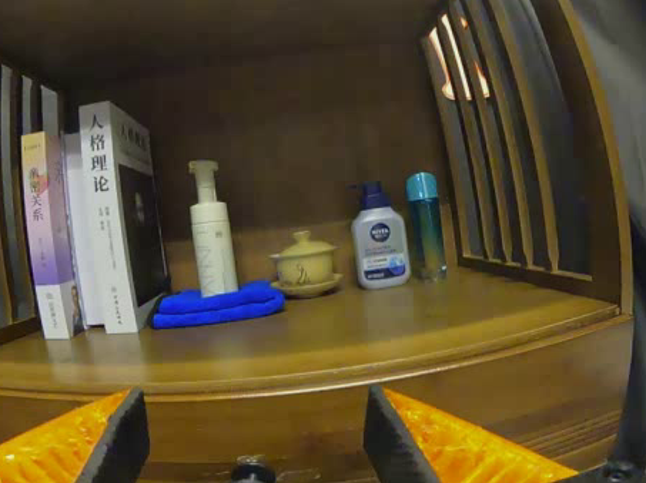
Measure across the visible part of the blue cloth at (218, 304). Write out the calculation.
Physical size ≈ 12.6 cm
Endpoints: (155, 312), (283, 296)
Apparent size = √((283 − 155)² + (312 − 296)²) = 129 px
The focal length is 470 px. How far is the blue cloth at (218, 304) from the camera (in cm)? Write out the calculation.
Depth = focal length × physical size ÷ apparent size = 470 × 12.6 ÷ 129 = 45.9 cm
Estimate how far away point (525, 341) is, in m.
0.258
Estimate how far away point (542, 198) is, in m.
0.354
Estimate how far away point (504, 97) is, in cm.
40.3
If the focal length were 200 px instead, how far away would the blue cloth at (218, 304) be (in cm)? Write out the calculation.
Depth = focal length × physical size ÷ apparent size = 200 × 12.6 ÷ 129 = 19.5 cm
